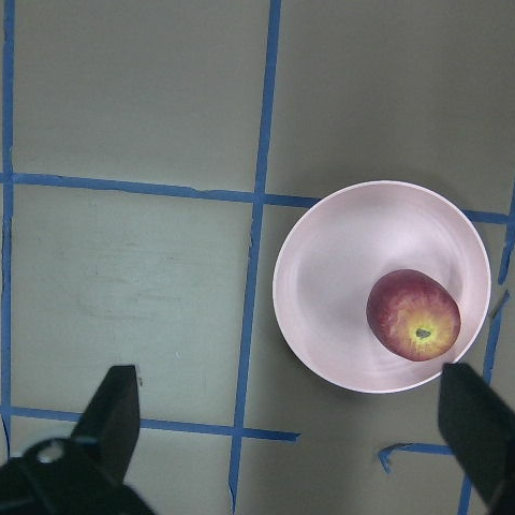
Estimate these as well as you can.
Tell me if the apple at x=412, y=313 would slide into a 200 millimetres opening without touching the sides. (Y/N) Y
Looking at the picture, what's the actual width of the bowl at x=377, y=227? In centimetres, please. approximately 19.7 centimetres
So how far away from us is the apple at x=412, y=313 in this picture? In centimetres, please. approximately 41.2 centimetres
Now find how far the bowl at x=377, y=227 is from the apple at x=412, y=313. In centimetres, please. approximately 9.4 centimetres
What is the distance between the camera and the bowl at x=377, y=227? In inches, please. approximately 18.5 inches
